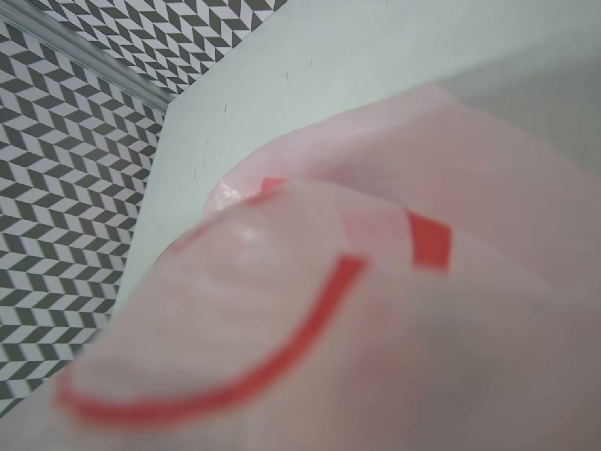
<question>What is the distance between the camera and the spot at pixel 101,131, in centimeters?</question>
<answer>around 49.5 cm</answer>
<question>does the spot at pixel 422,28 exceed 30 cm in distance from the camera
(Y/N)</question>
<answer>N</answer>
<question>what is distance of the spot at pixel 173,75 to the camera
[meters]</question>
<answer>around 0.491 m</answer>
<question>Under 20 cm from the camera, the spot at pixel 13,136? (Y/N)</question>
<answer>N</answer>
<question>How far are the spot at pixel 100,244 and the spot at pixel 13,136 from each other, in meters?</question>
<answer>around 0.201 m</answer>
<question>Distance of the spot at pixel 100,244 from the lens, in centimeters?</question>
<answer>around 48.9 cm</answer>
